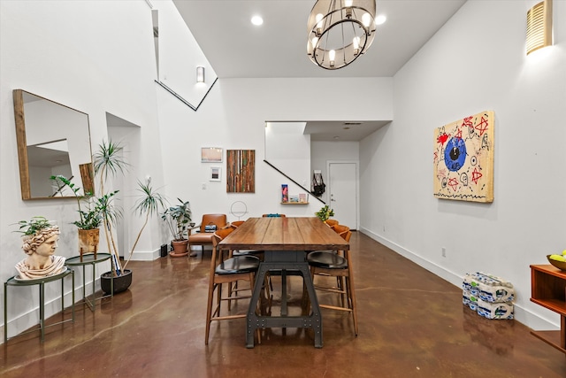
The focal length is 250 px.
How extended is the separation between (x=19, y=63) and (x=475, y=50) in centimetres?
464

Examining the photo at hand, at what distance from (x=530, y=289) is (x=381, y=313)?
130 cm

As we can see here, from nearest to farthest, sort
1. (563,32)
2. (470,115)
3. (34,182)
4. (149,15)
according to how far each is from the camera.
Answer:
(563,32), (34,182), (470,115), (149,15)

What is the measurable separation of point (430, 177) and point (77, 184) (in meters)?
4.61

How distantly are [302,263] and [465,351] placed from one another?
1.40m

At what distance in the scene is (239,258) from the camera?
2398 mm

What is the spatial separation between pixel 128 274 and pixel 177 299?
30.1 inches

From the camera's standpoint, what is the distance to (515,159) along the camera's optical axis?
2.37 metres

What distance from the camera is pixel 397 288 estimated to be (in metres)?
3.13

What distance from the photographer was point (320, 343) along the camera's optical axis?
1956mm

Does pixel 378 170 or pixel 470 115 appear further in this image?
pixel 378 170

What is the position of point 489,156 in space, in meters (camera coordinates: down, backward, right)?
(-0.34, -2.61, 2.15)

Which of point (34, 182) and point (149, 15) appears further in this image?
point (149, 15)

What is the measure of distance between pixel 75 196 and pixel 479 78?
15.6 feet

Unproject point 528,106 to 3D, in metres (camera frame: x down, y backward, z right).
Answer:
(-0.74, -2.25, 2.21)

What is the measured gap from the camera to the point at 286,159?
6.03m

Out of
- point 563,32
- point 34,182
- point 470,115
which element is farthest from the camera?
point 470,115

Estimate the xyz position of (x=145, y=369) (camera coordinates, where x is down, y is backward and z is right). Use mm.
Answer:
(1251, -1734, -954)

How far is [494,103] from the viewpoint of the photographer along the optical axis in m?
2.61

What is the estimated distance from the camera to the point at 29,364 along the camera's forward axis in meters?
1.80

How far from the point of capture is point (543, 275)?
1743 mm

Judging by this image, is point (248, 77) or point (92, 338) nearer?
point (92, 338)

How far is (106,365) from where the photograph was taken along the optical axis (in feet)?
5.84
